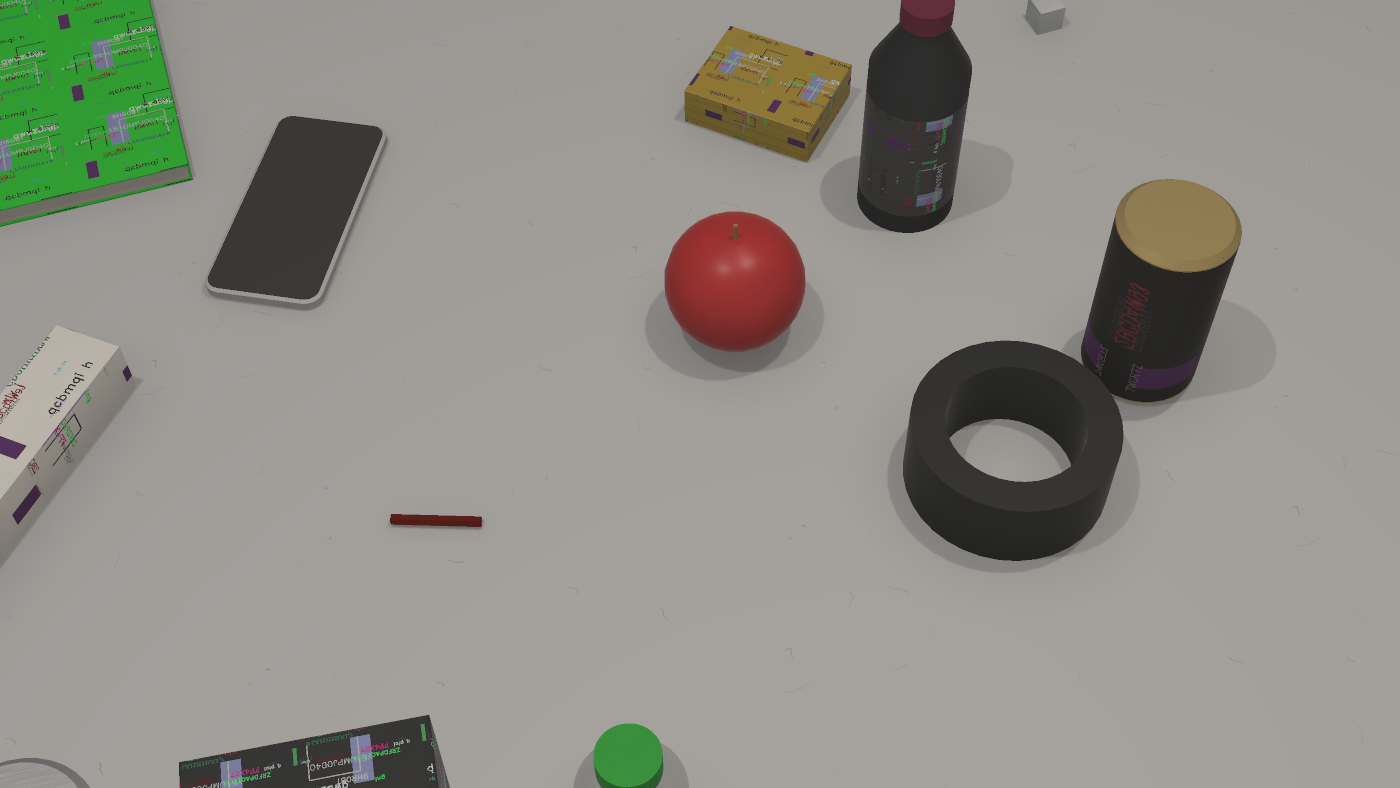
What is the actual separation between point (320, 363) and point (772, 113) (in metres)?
0.322

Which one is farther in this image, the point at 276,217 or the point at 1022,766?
the point at 276,217

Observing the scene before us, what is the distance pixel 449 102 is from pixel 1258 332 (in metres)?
0.533

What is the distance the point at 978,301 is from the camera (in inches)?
41.78

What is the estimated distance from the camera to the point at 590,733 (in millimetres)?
892

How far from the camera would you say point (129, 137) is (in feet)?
3.714

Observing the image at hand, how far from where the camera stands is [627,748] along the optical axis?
76.5 cm

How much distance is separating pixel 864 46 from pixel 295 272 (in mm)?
411

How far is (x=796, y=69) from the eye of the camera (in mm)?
1144

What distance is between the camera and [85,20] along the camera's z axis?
1200 millimetres

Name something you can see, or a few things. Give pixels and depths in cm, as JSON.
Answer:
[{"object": "block", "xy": [1045, 15], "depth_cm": 119.0}]

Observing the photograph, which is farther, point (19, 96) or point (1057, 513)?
point (19, 96)

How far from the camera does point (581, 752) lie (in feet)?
2.907

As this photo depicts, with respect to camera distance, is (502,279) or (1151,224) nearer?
(1151,224)

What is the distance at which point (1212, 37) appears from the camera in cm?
120.0

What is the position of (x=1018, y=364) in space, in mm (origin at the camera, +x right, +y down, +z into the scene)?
(175, -16, 971)

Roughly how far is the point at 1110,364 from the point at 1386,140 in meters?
0.294

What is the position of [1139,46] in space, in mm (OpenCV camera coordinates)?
(296, -234, 1195)
